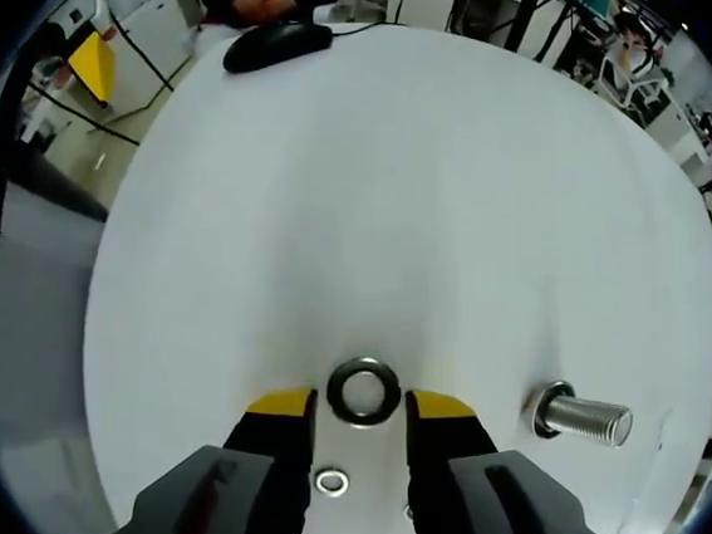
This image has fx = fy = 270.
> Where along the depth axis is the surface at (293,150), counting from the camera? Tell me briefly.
Along the camera's viewing axis, the surface at (293,150) is 16.0 centimetres out.
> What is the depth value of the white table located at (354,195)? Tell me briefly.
The distance from the camera to the white table located at (354,195) is 14.9 centimetres.
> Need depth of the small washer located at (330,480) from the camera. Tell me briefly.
Along the camera's viewing axis, the small washer located at (330,480) is 10.7 centimetres out.
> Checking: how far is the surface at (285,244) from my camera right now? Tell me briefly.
In this image, the depth of the surface at (285,244) is roughly 14.2 centimetres.
